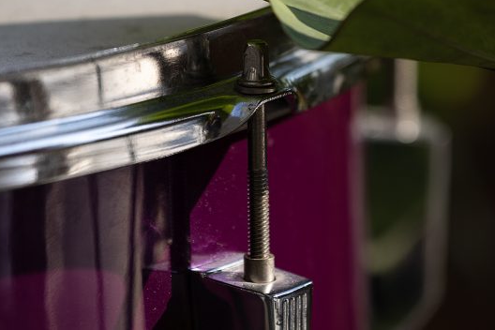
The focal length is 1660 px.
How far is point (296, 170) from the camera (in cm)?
41.1
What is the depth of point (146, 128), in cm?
34.8
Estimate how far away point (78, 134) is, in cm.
34.2
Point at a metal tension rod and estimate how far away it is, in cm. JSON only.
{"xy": [257, 165], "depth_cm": 36.1}
